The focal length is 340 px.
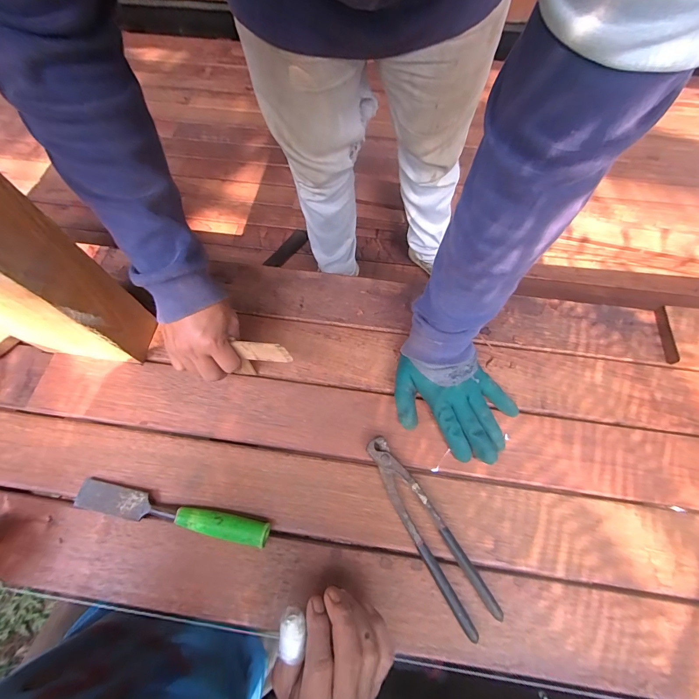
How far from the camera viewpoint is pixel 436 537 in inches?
15.37

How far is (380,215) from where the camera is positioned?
97.2 cm

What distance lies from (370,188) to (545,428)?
3.048ft

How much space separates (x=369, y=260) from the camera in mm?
1012

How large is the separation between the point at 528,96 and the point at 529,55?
2.1 centimetres

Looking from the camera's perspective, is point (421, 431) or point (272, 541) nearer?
point (272, 541)

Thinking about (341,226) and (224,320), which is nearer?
(224,320)

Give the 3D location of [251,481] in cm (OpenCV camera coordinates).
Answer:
(-12.1, 16.2, 41.3)

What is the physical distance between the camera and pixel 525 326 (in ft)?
1.591

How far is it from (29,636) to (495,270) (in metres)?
1.827

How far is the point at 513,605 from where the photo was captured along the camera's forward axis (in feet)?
1.188

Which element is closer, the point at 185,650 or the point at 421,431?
the point at 421,431

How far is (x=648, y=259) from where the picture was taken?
924mm

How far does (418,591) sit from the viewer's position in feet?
1.207

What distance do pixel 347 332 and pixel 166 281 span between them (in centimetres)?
23.5

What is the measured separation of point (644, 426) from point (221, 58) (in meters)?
1.824

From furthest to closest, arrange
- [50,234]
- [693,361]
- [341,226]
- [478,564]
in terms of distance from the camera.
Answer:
[341,226]
[693,361]
[478,564]
[50,234]

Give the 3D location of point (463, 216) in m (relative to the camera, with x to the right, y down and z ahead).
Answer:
(0.105, -0.122, 0.308)

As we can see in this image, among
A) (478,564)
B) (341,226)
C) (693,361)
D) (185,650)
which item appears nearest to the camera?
(478,564)

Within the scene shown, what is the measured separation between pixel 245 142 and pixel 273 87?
0.847 m

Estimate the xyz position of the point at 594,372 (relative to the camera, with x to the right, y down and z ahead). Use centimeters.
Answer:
(33.3, 3.2, 45.7)

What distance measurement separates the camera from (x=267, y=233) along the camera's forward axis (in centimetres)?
104.9

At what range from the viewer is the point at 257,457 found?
425 millimetres
